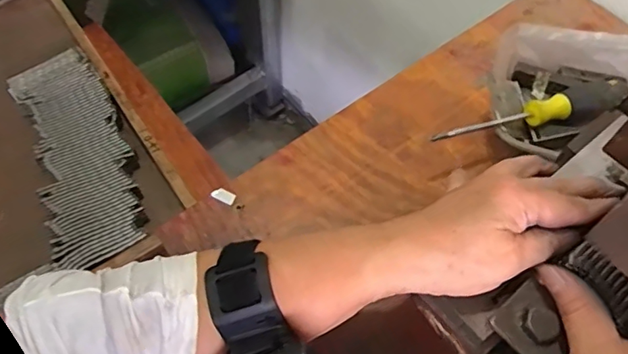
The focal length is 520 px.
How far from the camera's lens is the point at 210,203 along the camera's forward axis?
0.431 meters

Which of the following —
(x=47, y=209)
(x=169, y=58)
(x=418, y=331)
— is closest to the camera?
(x=418, y=331)

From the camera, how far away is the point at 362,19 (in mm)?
959

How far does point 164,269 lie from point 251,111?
1.095 m

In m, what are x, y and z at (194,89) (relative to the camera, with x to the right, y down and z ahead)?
(-0.283, -0.206, 1.235)

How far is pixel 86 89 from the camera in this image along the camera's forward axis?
552 mm

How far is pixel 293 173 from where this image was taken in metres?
0.443

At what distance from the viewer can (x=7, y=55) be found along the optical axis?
60.1cm

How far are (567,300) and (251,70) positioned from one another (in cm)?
105.8

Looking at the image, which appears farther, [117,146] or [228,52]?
[228,52]

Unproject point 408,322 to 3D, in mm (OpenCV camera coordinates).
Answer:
(70, 108, 390)

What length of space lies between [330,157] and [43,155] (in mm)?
286

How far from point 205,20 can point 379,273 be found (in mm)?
1074

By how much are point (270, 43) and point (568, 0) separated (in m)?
0.761

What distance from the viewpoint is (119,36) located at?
111.6 centimetres

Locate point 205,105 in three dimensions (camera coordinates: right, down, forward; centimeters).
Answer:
(-25.1, -16.5, 120.9)

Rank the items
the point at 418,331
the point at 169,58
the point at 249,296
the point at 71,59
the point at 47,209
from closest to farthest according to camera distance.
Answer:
the point at 249,296
the point at 418,331
the point at 47,209
the point at 71,59
the point at 169,58

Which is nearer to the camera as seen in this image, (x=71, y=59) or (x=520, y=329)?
(x=520, y=329)

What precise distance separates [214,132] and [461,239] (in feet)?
3.523

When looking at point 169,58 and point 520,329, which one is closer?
point 520,329

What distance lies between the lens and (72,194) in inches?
19.26

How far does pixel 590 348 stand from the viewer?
0.255m

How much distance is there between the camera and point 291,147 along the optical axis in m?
0.454
